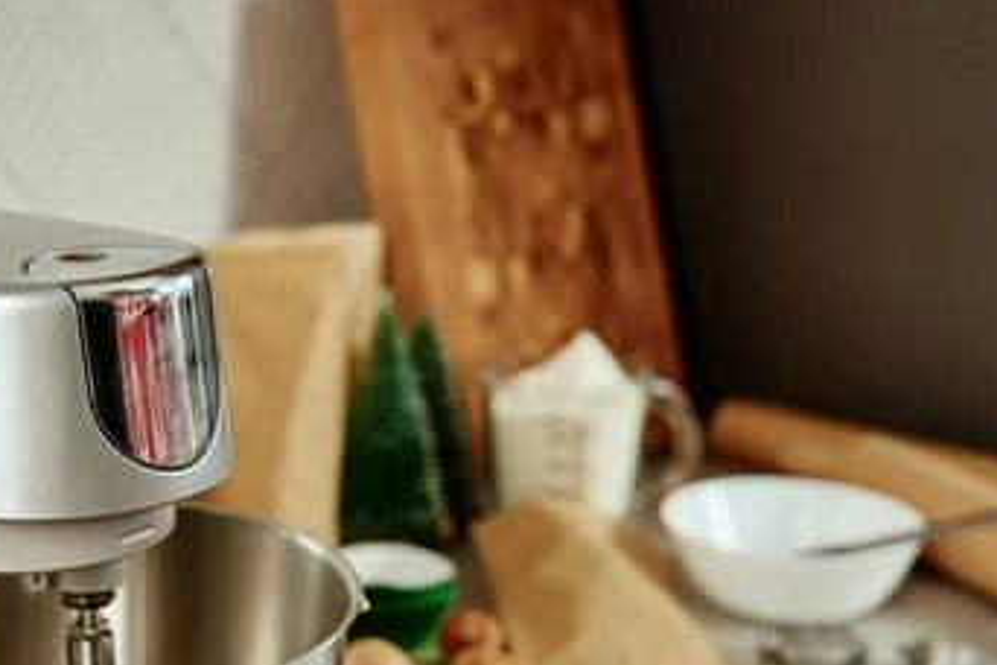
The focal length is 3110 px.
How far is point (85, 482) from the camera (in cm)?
118.5
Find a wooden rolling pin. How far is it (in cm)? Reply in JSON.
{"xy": [995, 552], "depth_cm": 178.8}
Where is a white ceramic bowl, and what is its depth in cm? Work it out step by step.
Position in the image: (771, 538)
Edge pixels: (669, 532), (913, 561)
Span in the image = √((913 - 669)² + (561 - 532)²) = 246 px
Actual span ≈ 14.2 cm
Distance = focal length · actual span / span in the image = 3110 · 14.2 / 246 = 179.5 cm
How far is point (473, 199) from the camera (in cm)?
192.7
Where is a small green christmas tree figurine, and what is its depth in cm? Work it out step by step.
Position in the image: (389, 450)
Edge pixels: (383, 298), (392, 541)
Span in the image = √((392 - 383)² + (541 - 298)²) = 243 px
Actual span ≈ 14.1 cm
Distance = focal length · actual span / span in the image = 3110 · 14.1 / 243 = 180.5 cm
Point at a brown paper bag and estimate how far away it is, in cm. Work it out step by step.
Position in the image: (292, 363)
Edge pixels: (278, 520), (304, 228)
Span in the image = √((304 - 278)² + (520 - 228)²) = 293 px
Actual span ≈ 16.6 cm
Distance = focal length · actual span / span in the image = 3110 · 16.6 / 293 = 176.2 cm
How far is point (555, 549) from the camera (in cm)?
171.3
